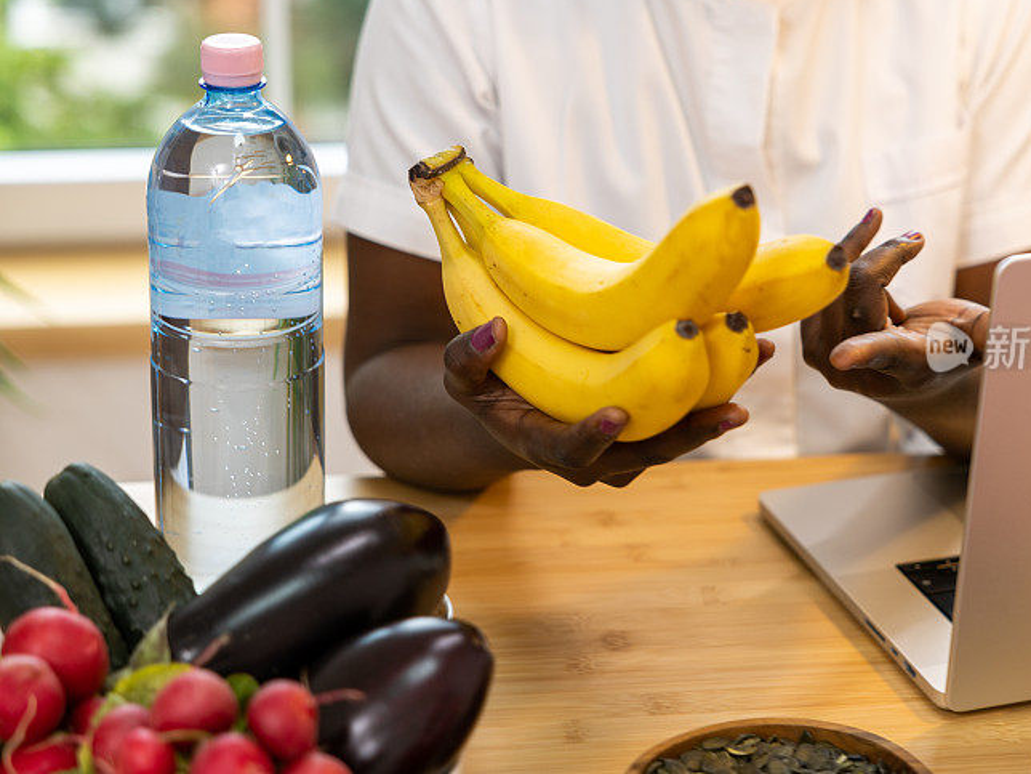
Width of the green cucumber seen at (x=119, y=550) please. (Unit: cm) Around 3.8 cm.
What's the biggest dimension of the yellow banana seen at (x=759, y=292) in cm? Around 19.3 cm.
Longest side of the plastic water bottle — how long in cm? Around 32.8 cm.
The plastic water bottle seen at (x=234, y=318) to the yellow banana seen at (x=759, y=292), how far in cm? Around 40.1 cm.
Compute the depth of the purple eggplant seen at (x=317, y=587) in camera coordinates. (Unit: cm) Around 95.4 cm.
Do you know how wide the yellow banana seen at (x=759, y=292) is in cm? Around 3.5 cm.
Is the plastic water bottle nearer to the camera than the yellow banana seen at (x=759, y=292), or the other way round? The yellow banana.
